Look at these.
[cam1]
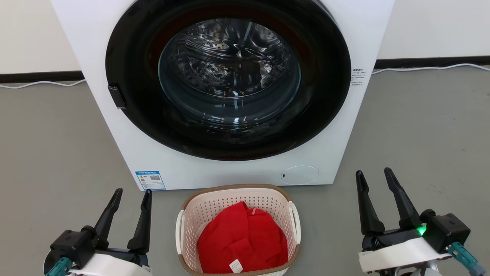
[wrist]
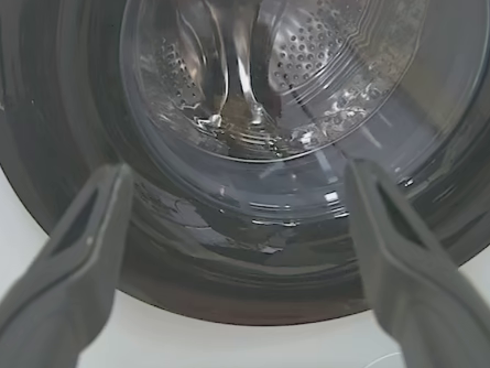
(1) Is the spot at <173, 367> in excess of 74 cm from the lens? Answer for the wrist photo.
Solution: no
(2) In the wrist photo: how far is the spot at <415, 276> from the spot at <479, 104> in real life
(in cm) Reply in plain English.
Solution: Straight-line distance, the spot at <479, 104> to the spot at <415, 276>: 40.5 cm.
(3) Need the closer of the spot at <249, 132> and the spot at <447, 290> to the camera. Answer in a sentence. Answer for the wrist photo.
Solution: In the depth comparison of the spot at <249, 132> and the spot at <447, 290>, the closer one is the spot at <447, 290>.
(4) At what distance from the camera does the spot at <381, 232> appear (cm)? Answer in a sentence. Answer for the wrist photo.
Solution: From the lens, the spot at <381, 232> is about 8.6 cm away.
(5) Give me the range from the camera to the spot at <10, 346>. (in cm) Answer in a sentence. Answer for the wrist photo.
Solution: The camera is separated from the spot at <10, 346> by 7.2 cm.
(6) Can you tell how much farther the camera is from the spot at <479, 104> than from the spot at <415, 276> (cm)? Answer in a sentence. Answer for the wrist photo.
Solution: The depth of the spot at <479, 104> minus the depth of the spot at <415, 276> comes out to 35.9 cm.
